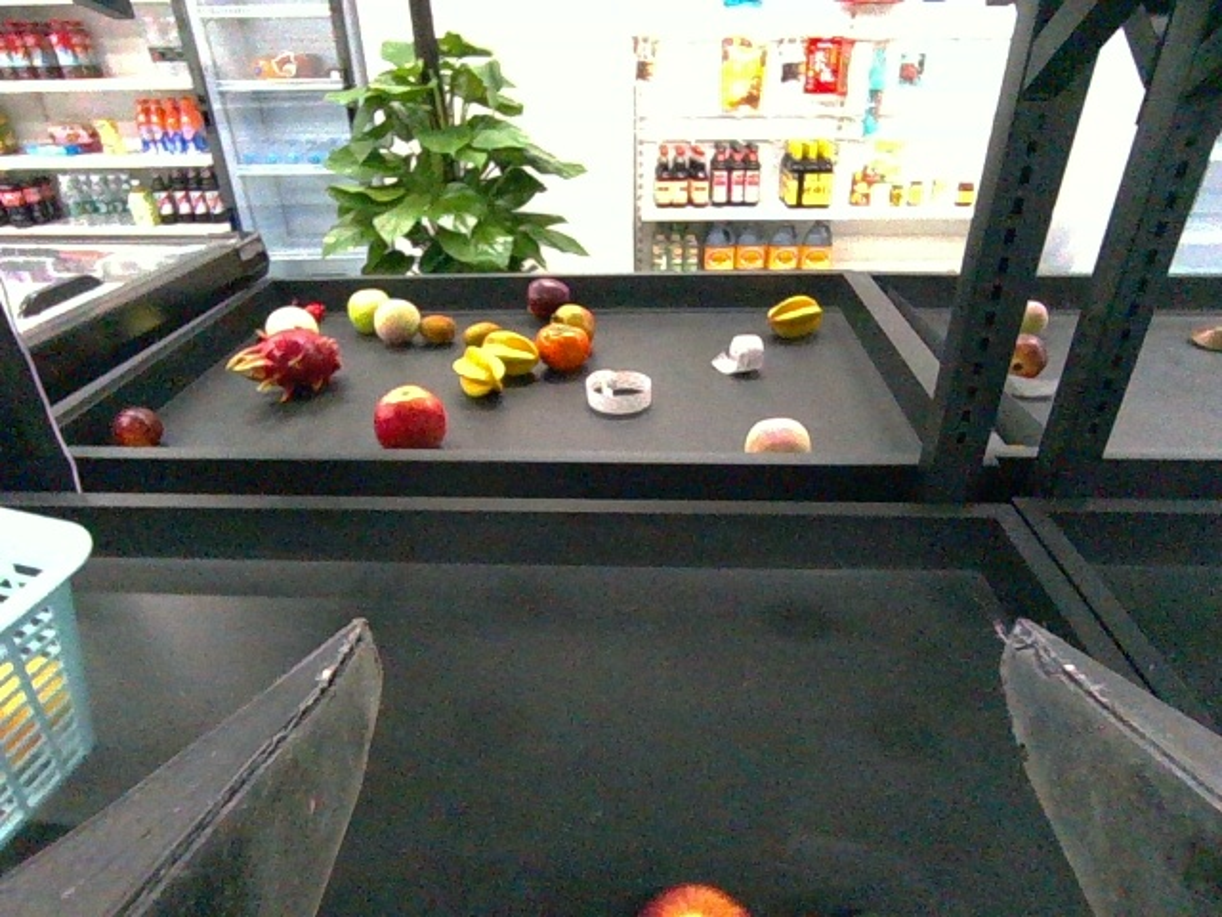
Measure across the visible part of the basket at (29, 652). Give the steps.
Real size ≈ 19.1 cm
Edge pixels: (46, 516), (46, 799)
Size in pixels = 799 - 516 = 283 px
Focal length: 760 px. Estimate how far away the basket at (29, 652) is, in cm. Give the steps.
Depth = focal length · real size / size in pixels = 760 · 19.1 / 283 = 51.3 cm
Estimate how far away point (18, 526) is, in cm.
51.7
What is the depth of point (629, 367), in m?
1.266
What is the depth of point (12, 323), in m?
0.770
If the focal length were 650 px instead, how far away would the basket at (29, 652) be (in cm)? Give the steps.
Depth = focal length · real size / size in pixels = 650 · 19.1 / 283 = 43.9 cm
